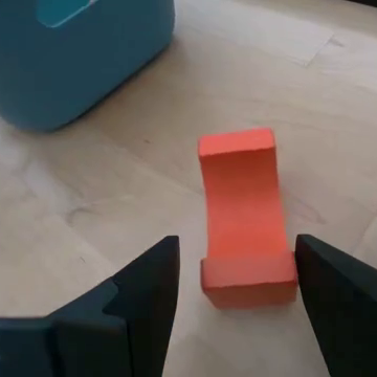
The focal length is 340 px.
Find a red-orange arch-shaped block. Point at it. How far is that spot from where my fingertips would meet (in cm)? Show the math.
Where the fingertips would meet: pixel (235, 249), depth ≈ 10.9 cm
Red-orange arch-shaped block: pixel (241, 214), depth ≈ 12.7 cm
Forward = object depth − fingertip depth = 12.7 − 10.9 = 1.8 cm
Right of the fingertips ≈ 0.4 cm
Down from the fingertips ≈ -1.0 cm
Distance = √(forward² + right² + down²) = √(1.8² + 0.4² + (-1.0)²) = 2.1 cm
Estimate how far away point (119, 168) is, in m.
0.169
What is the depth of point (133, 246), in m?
0.145
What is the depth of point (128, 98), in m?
0.194
